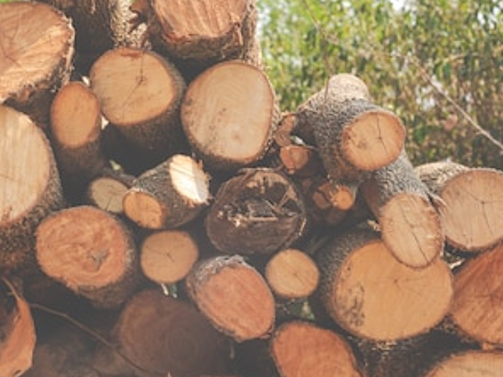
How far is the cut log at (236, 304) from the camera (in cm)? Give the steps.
Endpoints: (189, 297), (275, 298)
True span ≈ 18.0 cm
Span in the image = sqrt((275 - 189)^2 + (298 - 297)^2) = 86 px
Focal length ≈ 1090 px
Depth = focal length * true span / span in the image = 1090 * 18.0 / 86 = 228.1 cm
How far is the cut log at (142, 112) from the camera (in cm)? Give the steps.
Endpoints: (152, 50), (152, 160)
True span ≈ 25.7 cm
Span in the image = 160 - 50 = 110 px
Depth = focal length * true span / span in the image = 1090 * 25.7 / 110 = 254.7 cm
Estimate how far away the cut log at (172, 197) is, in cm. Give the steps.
Endpoints: (129, 220), (207, 174)
True span ≈ 19.7 cm
Span in the image = sqrt((207 - 129)^2 + (220 - 174)^2) = 91 px
Depth = focal length * true span / span in the image = 1090 * 19.7 / 91 = 236.0 cm
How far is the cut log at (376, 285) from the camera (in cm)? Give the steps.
Endpoints: (318, 289), (453, 289)
True span ≈ 29.2 cm
Span in the image = 453 - 318 = 135 px
Depth = focal length * true span / span in the image = 1090 * 29.2 / 135 = 235.8 cm
